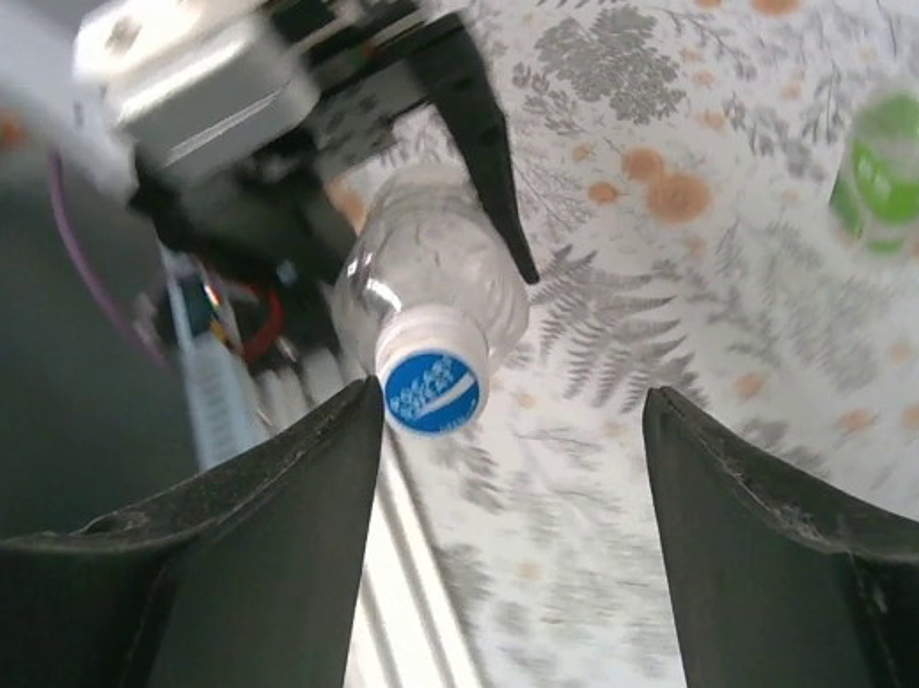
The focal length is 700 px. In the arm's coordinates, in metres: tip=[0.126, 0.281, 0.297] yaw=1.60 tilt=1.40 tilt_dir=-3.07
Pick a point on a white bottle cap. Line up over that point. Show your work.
White bottle cap: at (433, 357)
Spot straight below the gripper: (627, 595)
Gap right in the image: about -0.023 m
Gap up in the image: about 0.019 m
Image right, in the arm's axes = (cos(yaw), sin(yaw)) = (cos(1.60), sin(1.60)) = (-0.029, 1.000)
Image up, in the arm's axes = (-sin(yaw), cos(yaw)) = (-1.000, -0.029)
Move = gap right * image right + gap up * image up = -0.023 * (-0.029, 1.000) + 0.019 * (-1.000, -0.029) = (-0.018, -0.024) m
Goal = tip + move = (0.126, 0.281) + (-0.018, -0.024) = (0.108, 0.257) m
Distance to move = sqrt((-0.018)^2 + (-0.024)^2) = 0.030 m
Lined up before moving (within 0.02 m)? 0.030 >= 0.02, so no
